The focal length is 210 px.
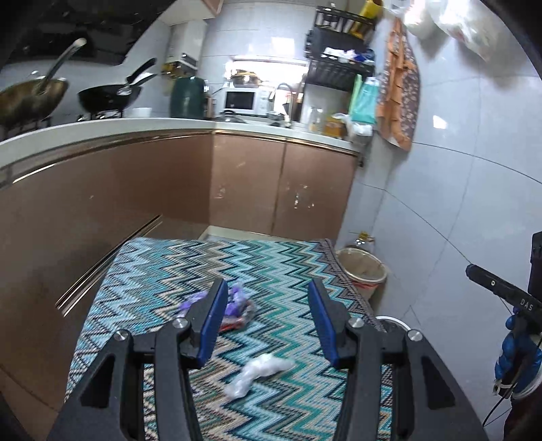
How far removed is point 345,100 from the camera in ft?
4.788

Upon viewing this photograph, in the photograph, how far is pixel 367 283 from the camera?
2.636 feet

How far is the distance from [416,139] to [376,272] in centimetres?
68.9

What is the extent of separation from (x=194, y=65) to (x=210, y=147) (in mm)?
944

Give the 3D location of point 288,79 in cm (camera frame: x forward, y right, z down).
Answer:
(152.6, 18.8, -135.3)

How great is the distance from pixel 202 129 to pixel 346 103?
1.262 metres

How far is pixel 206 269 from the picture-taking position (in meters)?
0.461

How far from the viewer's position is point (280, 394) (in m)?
0.232

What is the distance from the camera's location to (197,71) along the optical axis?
1402 mm

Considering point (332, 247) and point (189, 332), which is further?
point (332, 247)

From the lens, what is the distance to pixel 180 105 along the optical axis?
109.8cm

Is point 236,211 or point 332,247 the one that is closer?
point 332,247

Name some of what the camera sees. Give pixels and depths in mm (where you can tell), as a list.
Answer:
- microwave (239,100): 1522 mm
- rug run brown cabinets (281,190): 1301 mm
- zigzag rug (288,271): 502 mm
- crumpled clear plastic wrapper (259,371)
- black wok (108,98)
- pale counter (136,127): 488 mm

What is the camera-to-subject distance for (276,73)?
151.1 centimetres

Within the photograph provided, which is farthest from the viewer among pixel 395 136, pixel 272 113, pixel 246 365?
pixel 272 113

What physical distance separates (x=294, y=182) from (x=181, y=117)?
0.867m

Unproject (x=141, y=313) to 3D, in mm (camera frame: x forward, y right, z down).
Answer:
(311, -235, 158)

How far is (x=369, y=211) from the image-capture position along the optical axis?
3.646 feet
